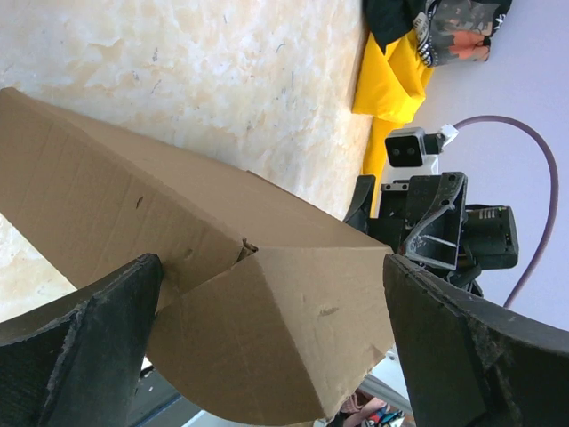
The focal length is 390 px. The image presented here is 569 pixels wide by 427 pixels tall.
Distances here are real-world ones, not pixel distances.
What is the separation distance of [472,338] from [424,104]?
33.67 inches

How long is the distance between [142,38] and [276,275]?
0.779 feet

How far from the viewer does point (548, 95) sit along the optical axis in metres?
0.741

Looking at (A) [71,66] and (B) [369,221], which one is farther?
(B) [369,221]

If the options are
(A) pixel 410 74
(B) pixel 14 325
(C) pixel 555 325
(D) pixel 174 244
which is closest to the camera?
(B) pixel 14 325

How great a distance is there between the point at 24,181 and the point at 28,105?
4.2 centimetres

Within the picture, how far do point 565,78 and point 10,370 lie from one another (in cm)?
91.6

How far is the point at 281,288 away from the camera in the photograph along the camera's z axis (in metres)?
0.136

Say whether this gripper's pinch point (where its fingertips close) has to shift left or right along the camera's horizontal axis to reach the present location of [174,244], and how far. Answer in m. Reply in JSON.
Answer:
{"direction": "left", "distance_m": 0.039}

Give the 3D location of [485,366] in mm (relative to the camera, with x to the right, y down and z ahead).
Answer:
(41, 31, 79)

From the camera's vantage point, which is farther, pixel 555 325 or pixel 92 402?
pixel 555 325

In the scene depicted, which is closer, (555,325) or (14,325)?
(14,325)

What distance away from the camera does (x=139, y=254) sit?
0.161m

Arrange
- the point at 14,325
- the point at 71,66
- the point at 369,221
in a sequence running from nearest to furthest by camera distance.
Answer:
the point at 14,325
the point at 71,66
the point at 369,221

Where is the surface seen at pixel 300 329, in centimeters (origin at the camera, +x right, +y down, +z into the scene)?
(0.5, 4.0, 13.4)

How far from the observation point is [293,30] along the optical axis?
0.460m

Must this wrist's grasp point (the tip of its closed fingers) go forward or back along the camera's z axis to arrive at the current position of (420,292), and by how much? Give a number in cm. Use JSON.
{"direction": "back", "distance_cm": 3.7}

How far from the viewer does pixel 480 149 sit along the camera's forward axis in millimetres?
810

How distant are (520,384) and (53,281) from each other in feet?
0.989

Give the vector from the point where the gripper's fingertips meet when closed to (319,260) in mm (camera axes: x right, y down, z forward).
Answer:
(21, 1, 21)

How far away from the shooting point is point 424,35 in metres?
0.704

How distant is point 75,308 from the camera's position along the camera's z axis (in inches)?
3.52

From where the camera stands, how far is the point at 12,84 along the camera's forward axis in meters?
0.219

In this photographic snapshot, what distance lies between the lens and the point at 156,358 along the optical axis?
14.7 cm

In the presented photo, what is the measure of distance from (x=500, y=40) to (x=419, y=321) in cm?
84.9

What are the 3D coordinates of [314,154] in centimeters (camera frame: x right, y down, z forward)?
(4.7, -9.4, 61.7)

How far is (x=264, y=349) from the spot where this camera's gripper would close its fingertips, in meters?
0.033
